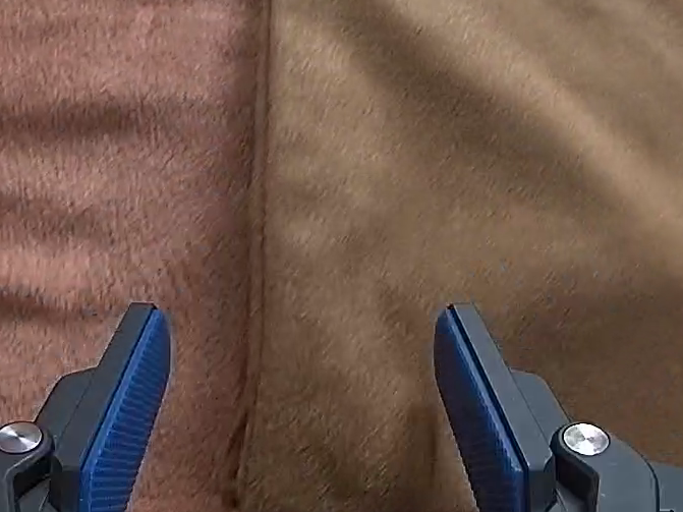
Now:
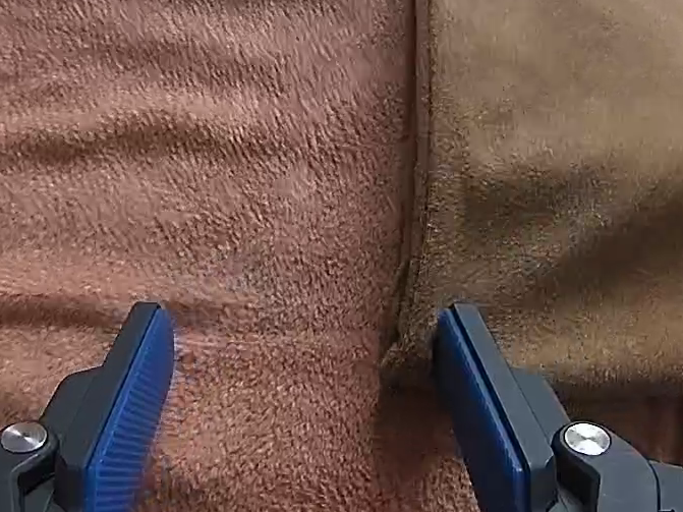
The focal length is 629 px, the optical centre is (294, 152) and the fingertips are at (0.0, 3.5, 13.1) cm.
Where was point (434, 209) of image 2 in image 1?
[266, 368]
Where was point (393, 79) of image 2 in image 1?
[229, 219]
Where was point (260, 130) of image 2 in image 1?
[89, 293]
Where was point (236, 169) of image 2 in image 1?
[69, 336]
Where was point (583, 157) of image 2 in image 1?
[439, 291]
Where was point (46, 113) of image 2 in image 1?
out of view
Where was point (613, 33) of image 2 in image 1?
[487, 121]
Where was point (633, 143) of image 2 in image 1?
[502, 265]
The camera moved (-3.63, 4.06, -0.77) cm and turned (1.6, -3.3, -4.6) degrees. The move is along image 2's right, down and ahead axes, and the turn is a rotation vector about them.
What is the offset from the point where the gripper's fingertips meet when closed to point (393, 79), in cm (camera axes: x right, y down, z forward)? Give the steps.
Same point in image 1: (229, 219)
Lens distortion: small
With the camera's turn undone = (229, 219) rotated by (-1.6, 3.3, 4.6) degrees = (259, 232)
Disparity in y = 232 - 79 = 153 px
Pixels from centre = 232 - 152 = 80 px
Depth = (focal length × move down - pixels from centre × move ahead) / disparity = (629 × 4.06 - 80 × (-0.77)) / 153 = (2553.74 - (-61.6)) / 153 = 2615.34 / 153 = 17.1 cm
Right of the camera = (x - centre x) × depth / focal length = (393 - 294) × 17.1 / 629 = 2.7 cm
Down from the camera = (y - centre y) × depth / focal length = (79 - 152) × 17.1 / 629 = -2.0 cm
Offset = (right, down, depth) - fingertips = (2.7, -2.0, 17.1) - (0.0, 3.5, 13.1) = (2.7, -5.5, 4.0) cm
Between the fingers? no
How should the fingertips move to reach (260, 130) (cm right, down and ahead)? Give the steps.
Same point in image 1: (89, 293)
Lens distortion: noticeable, but triangulation still works here
With the camera's turn undone = (89, 293) rotated by (-1.6, 3.3, 4.6) degrees = (116, 294)
Disparity in y = 294 - 130 = 164 px
Pixels from centre = 294 - 152 = 142 px
Depth = (focal length × move down - pixels from centre × move ahead) / disparity = (629 × 4.06 - 142 × (-0.77)) / 164 = (2553.74 - (-109.34)) / 164 = 2663.08 / 164 = 16.2 cm
Right of the camera = (x - centre x) × depth / focal length = (260 - 294) × 16.2 / 629 = -0.9 cm
Down from the camera = (y - centre y) × depth / focal length = (130 - 152) × 16.2 / 629 = -0.6 cm
Offset = (right, down, depth) - fingertips = (-0.9, -0.6, 16.2) - (0.0, 3.5, 13.1) = (-0.9, -4.1, 3.1) cm
Between the fingers? no
